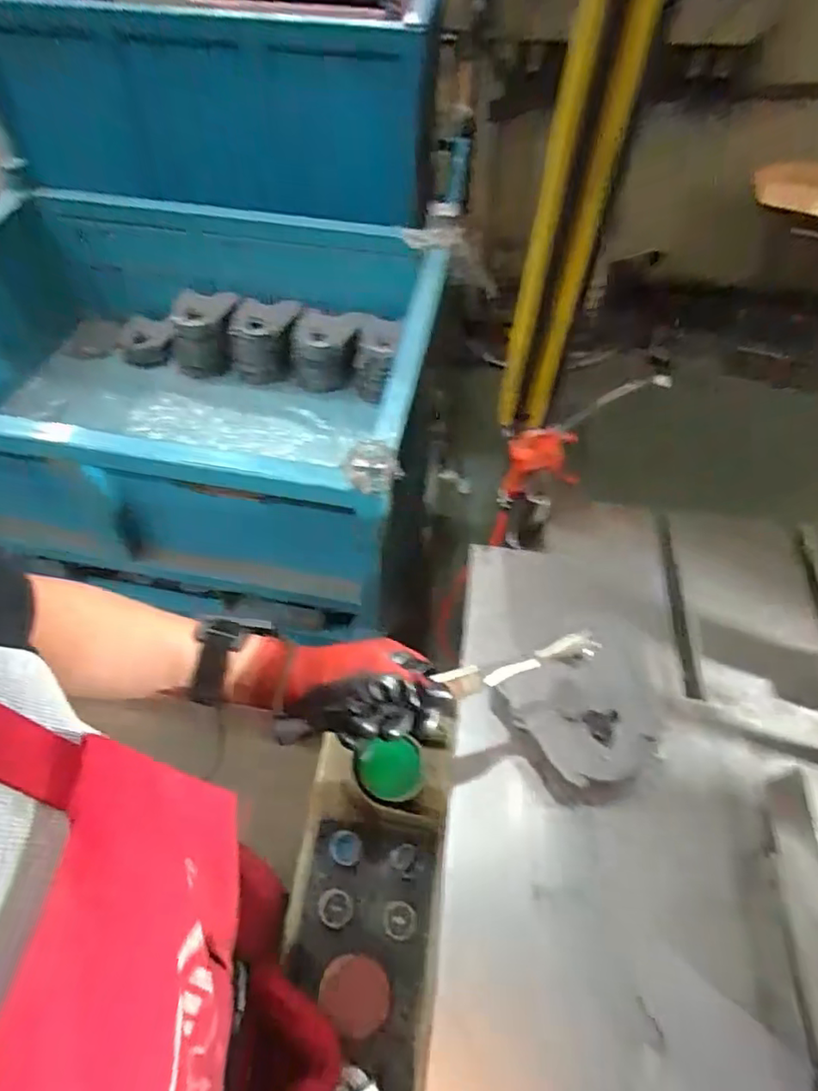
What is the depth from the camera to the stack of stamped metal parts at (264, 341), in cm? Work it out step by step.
Opposite edges: (257, 299), (257, 385)
True size across the line of sight: about 18.7 cm
Size in the image = 385 - 299 = 86 px
Focal length: about 580 px
Depth = focal length * true size / size in the image = 580 * 18.7 / 86 = 126.1 cm
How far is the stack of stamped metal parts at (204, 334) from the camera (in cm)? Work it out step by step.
Opposite edges: (204, 293), (204, 378)
True size across the line of sight: about 18.4 cm
Size in the image = 378 - 293 = 85 px
Depth = focal length * true size / size in the image = 580 * 18.4 / 85 = 125.6 cm
